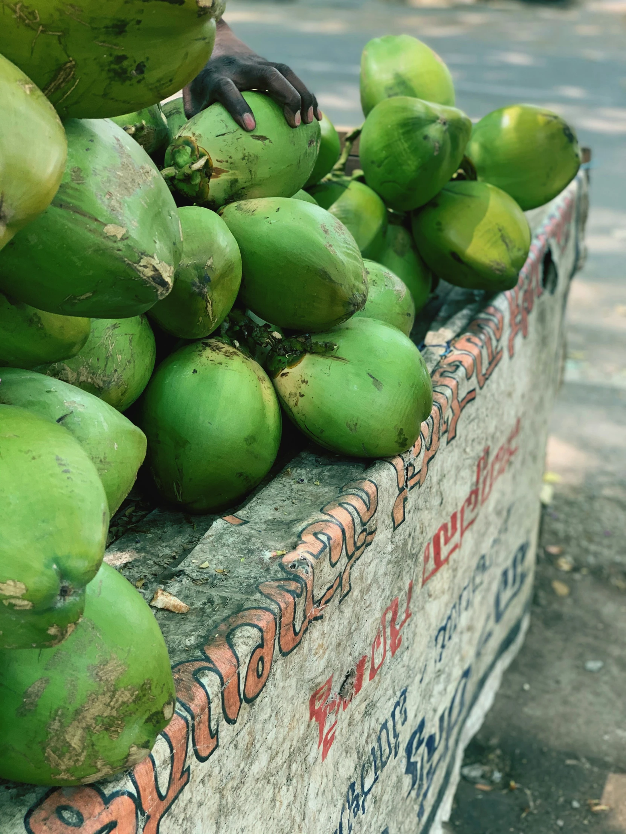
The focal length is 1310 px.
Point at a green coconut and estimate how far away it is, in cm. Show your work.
Location: (209, 426)
Endpoints: (205, 511), (214, 340)
Apparent span = √((214 − 205)² + (511 − 340)²) = 171 px
Real span ≈ 21.0 cm
Distance from the camera = focal length × real span / apparent span = 1310 × 21.0 / 171 = 160.9 cm
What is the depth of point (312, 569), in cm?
148.5
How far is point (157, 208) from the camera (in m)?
1.274
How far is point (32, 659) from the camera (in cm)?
119.7
